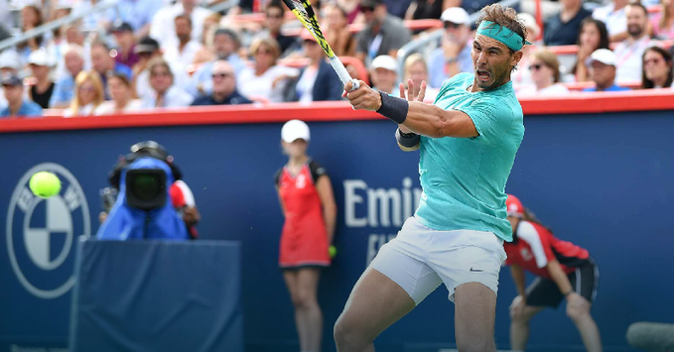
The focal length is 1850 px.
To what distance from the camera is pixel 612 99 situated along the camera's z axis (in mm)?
12344

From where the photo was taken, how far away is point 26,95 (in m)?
20.7

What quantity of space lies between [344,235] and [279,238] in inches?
29.1

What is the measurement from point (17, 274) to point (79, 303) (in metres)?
3.52

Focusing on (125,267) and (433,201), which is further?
(125,267)

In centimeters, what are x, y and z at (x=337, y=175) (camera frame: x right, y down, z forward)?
(1, -1, 1404)

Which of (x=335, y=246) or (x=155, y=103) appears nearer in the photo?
(x=335, y=246)

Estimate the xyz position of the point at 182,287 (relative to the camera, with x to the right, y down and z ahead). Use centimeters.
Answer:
(-104, 75, 1243)

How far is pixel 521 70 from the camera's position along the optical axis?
15828mm

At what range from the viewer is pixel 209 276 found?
12.3 m

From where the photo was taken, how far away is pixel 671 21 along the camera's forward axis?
16.0 metres

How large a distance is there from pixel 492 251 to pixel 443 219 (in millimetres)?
267

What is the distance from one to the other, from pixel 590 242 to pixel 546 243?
0.99ft

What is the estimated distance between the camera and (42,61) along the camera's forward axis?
20.6 meters

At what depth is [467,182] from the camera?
8312 mm

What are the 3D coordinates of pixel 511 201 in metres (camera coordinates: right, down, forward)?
(1.21, 0.18, 12.82)

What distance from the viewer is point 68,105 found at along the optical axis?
20.1m

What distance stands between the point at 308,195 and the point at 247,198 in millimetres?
1026

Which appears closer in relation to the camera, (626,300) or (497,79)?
(497,79)

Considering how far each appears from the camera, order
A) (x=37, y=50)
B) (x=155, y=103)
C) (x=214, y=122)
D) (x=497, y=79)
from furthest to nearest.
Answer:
(x=37, y=50), (x=155, y=103), (x=214, y=122), (x=497, y=79)

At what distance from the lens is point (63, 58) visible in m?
21.9

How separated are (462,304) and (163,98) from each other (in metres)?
9.62

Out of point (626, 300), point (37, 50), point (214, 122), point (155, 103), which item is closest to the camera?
point (626, 300)
